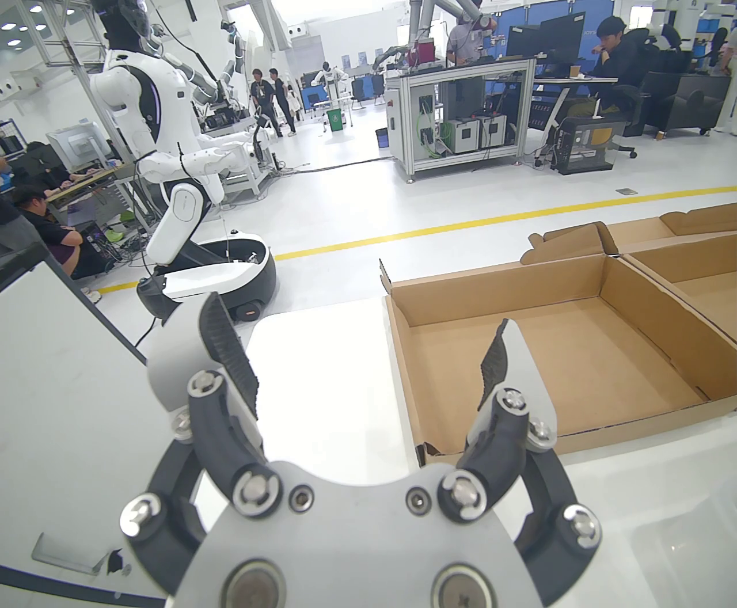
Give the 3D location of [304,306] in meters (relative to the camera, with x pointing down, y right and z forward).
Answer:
(-0.011, -0.322, 1.649)

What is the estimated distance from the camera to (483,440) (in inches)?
2.87

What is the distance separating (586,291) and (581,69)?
3.522 meters

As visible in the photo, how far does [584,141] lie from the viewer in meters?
2.318

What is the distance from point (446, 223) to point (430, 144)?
1206mm

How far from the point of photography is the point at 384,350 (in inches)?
16.15

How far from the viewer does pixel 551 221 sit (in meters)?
1.857

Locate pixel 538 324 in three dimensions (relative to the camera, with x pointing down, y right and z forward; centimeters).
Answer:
(2.3, 24.9, 37.6)

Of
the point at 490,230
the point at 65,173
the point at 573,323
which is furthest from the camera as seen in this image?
the point at 65,173

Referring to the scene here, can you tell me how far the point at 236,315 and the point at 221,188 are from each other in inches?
26.78

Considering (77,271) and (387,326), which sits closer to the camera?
(387,326)

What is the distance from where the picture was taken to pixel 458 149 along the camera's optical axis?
2706mm

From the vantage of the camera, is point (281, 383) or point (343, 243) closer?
point (281, 383)

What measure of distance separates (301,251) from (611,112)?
3.078m

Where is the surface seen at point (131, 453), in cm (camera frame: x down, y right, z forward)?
(26.3, -40.9, 46.8)

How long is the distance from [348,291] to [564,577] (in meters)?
1.639

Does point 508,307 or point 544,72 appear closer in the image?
point 508,307

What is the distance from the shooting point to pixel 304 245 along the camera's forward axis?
222.0 centimetres

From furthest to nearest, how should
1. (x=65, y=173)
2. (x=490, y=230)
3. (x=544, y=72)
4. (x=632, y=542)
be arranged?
(x=65, y=173)
(x=544, y=72)
(x=490, y=230)
(x=632, y=542)

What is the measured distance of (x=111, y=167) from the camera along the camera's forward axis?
9.441ft

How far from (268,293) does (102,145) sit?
319.4 cm

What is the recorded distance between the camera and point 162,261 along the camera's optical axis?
1438 millimetres

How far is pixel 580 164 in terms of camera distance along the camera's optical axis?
2.387 m
